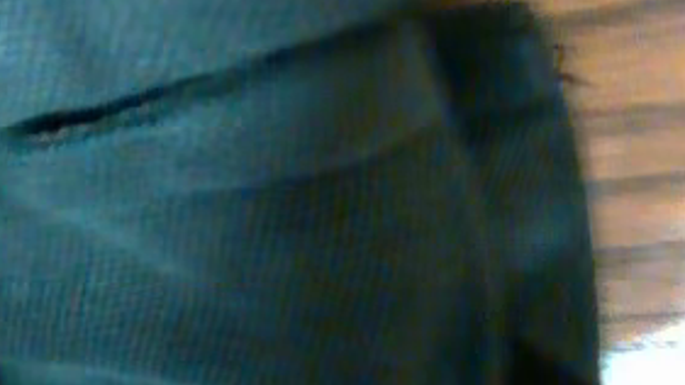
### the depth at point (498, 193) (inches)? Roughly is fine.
Approximately 3 inches

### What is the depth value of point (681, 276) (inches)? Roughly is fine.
Approximately 4 inches

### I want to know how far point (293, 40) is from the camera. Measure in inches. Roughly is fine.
Approximately 3 inches

